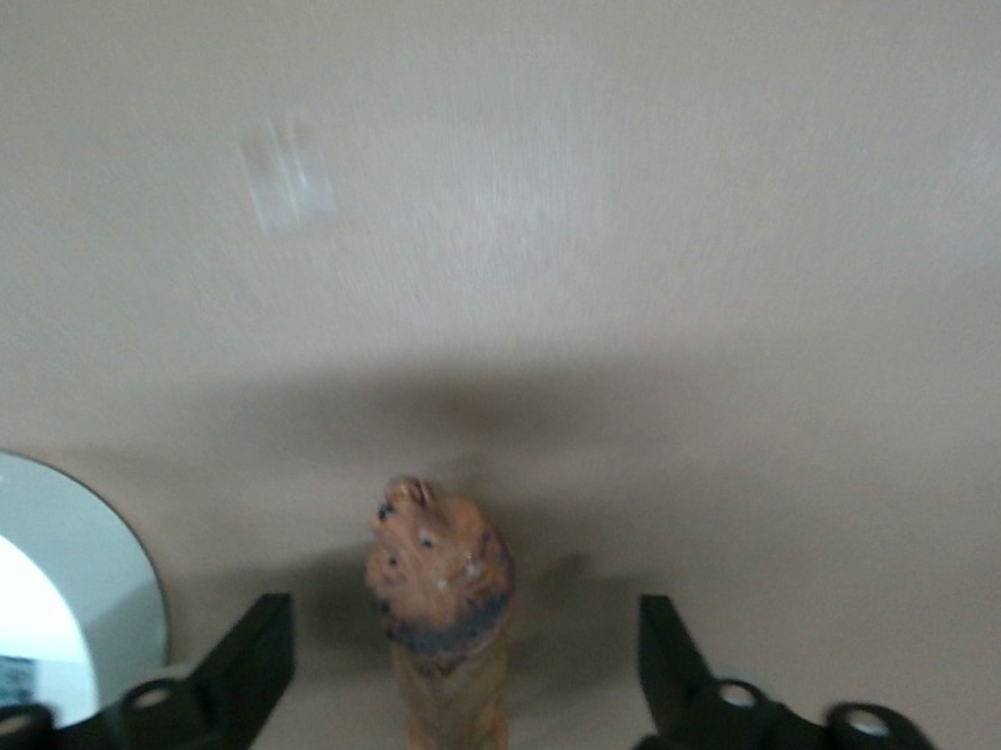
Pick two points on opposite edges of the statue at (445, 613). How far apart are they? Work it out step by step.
True size ≈ 2.9 cm
Opposite edges: (380, 613), (512, 613)
Size in the image = 512 - 380 = 132 px
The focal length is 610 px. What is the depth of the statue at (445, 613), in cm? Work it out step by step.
Depth = focal length * true size / size in the image = 610 * 2.9 / 132 = 13.4 cm
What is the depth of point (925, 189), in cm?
18.8
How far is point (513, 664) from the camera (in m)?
0.20
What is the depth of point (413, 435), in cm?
18.9
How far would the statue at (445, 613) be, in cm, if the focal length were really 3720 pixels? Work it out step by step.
Depth = focal length * true size / size in the image = 3720 * 2.9 / 132 = 81.7 cm
